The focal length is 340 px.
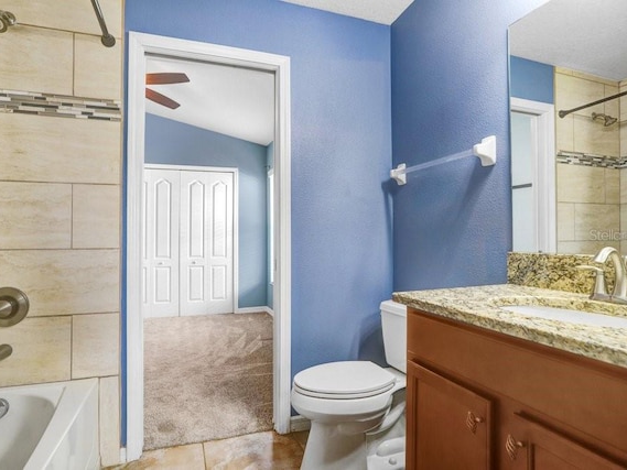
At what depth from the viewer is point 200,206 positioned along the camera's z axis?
471cm

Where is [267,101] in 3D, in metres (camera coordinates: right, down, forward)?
(-0.51, -1.45, 3.67)

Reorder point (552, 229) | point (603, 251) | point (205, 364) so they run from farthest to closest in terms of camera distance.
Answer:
point (205, 364) → point (552, 229) → point (603, 251)

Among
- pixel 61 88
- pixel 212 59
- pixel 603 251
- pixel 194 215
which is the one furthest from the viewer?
pixel 194 215

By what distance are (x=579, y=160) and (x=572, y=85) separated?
0.27 m

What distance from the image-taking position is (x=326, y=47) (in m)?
2.03

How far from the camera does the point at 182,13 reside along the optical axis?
1737 millimetres

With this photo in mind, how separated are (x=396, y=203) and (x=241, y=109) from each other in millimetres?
2503

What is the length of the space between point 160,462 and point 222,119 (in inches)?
146

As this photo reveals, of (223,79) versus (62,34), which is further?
(223,79)

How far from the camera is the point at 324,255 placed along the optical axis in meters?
2.01

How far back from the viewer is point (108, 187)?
159 centimetres

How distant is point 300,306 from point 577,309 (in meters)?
1.27

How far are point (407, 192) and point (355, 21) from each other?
1101 millimetres

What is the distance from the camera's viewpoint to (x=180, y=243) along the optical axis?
181 inches

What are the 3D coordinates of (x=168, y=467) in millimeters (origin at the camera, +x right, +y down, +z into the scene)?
(-693, 1105, 1585)

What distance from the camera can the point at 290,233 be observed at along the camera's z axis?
1.92m

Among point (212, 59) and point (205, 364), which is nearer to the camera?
point (212, 59)

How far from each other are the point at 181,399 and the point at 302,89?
213 centimetres

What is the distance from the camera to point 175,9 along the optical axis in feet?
5.66

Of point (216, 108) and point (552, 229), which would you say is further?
point (216, 108)

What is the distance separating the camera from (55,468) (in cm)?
99

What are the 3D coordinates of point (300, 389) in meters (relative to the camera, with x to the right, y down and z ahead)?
(-0.06, 0.67, 1.47)
